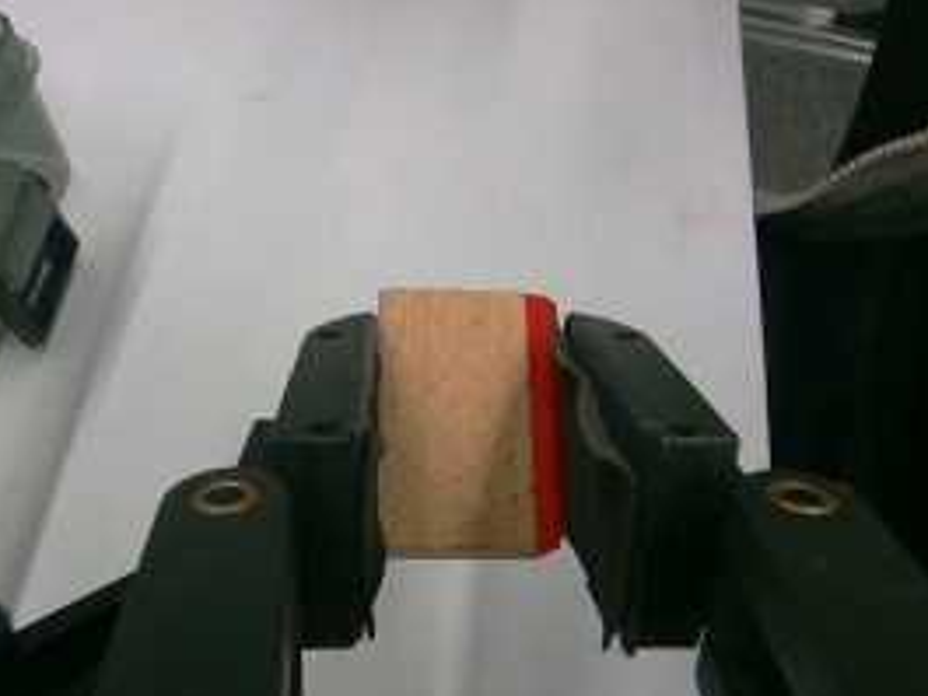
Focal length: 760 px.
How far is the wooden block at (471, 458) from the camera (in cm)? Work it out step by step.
True size ≈ 3.3 cm
Endpoints: (471, 292), (471, 554)
Size in pixels = 554 − 292 = 262 px
Depth = focal length × true size ÷ size in pixels = 760 × 3.3 ÷ 262 = 9.6 cm
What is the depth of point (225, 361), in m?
0.168
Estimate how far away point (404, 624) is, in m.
0.148
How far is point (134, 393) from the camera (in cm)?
16.3
